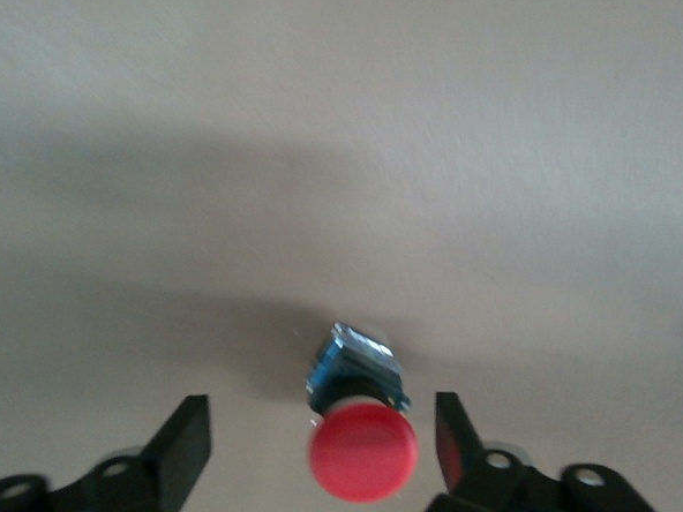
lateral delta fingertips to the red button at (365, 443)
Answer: Just about 1.5 centimeters right.
